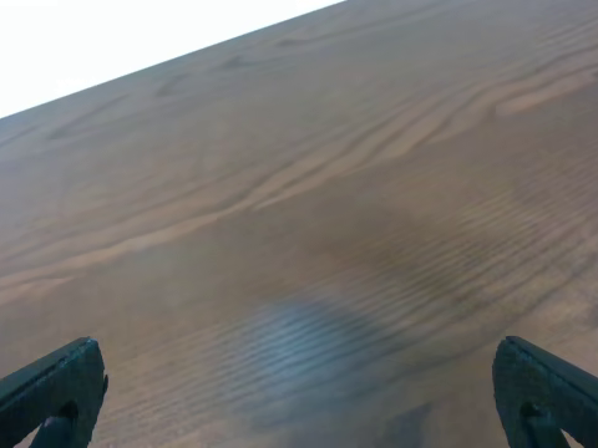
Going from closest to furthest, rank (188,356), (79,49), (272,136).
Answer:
(188,356), (272,136), (79,49)

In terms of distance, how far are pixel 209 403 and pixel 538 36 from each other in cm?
45.8

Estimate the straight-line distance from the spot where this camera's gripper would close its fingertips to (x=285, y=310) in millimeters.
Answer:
161

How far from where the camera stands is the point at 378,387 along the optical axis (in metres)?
0.214

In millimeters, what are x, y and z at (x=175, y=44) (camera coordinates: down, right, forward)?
(-253, -174, 560)

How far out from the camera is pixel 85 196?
377mm

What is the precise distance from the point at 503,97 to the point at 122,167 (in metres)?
0.363

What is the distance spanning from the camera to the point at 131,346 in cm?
25.8

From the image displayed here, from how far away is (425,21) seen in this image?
48.4 cm

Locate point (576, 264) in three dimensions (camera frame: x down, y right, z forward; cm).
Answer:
(2.4, 16.4, 24.0)

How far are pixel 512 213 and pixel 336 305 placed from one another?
13.5 cm

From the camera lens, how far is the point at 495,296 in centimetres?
23.6

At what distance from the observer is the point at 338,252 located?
278mm

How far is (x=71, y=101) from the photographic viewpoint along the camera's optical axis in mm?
526

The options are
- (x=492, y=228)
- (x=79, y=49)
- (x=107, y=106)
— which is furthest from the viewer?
(x=79, y=49)

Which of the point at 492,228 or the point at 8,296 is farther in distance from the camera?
the point at 8,296

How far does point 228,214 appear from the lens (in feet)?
1.062

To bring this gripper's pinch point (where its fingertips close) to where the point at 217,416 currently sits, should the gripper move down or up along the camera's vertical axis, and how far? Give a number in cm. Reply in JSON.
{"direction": "down", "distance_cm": 7.1}

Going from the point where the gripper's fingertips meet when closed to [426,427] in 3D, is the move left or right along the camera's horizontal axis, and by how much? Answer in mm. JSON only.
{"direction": "right", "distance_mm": 64}

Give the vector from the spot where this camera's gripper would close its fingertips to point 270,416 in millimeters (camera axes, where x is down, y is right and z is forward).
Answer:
(68, -13, 119)

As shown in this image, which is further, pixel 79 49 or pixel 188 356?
pixel 79 49

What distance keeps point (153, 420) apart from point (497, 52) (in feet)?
1.449

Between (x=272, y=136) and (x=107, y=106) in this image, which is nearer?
(x=272, y=136)

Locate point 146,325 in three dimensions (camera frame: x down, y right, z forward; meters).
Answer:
(0.068, -0.102, 0.267)

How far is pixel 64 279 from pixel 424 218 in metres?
0.275

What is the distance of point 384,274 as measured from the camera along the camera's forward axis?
0.259m

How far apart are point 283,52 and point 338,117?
0.557 ft
